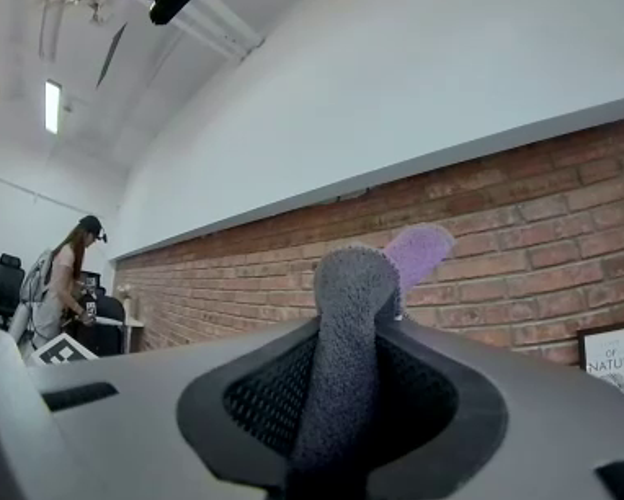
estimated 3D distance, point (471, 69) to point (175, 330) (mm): 2100
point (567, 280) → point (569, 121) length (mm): 379
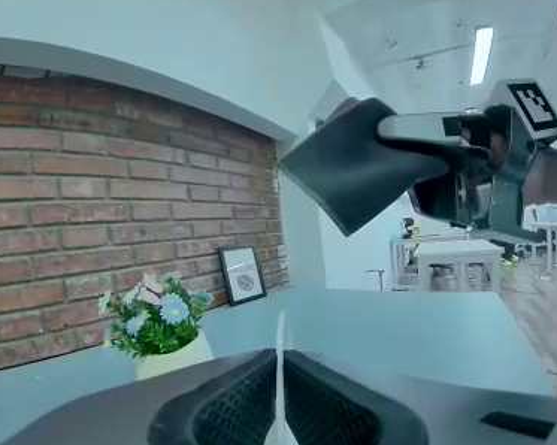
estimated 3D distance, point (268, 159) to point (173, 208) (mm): 535
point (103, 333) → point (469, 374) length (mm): 744
